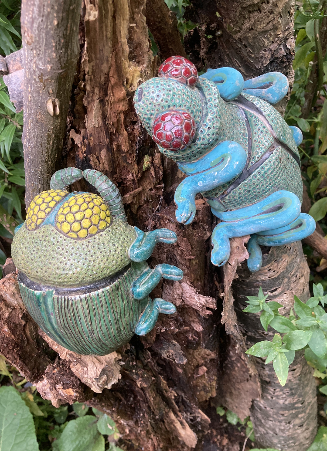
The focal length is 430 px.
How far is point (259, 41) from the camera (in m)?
0.576
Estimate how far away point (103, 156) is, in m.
0.561
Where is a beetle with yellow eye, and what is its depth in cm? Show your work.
Location: (89, 266)
Edges: (52, 176), (120, 346)
Apparent size = √((120 − 52)² + (346 − 176)²) = 183 px
Real size ≈ 21.3 cm
Depth = focal length × real size / apparent size = 430 × 21.3 / 183 = 50.0 cm
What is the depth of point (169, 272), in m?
0.532
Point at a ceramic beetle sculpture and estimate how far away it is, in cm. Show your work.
Location: (229, 152)
Edges: (172, 56), (284, 242)
Apparent size = √((284 − 172)² + (242 − 56)²) = 217 px
Real size ≈ 25.3 cm
Depth = focal length × real size / apparent size = 430 × 25.3 / 217 = 50.1 cm
